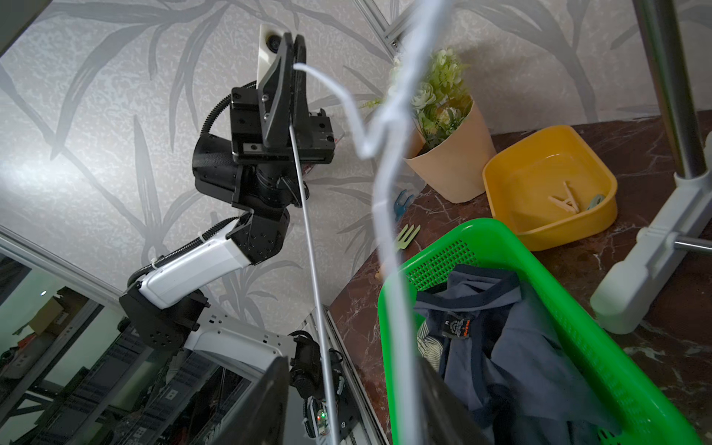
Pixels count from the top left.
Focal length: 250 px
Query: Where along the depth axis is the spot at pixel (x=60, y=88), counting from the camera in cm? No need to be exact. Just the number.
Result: 56
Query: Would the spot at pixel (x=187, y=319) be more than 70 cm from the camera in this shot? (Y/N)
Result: N.
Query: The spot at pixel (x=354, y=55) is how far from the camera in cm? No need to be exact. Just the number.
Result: 75
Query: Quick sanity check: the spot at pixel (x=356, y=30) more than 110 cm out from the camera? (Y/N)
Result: N.
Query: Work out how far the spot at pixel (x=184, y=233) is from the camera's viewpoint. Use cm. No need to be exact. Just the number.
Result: 70
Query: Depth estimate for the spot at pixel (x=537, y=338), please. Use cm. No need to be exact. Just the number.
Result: 30
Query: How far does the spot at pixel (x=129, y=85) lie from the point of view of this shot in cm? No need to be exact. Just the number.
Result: 59
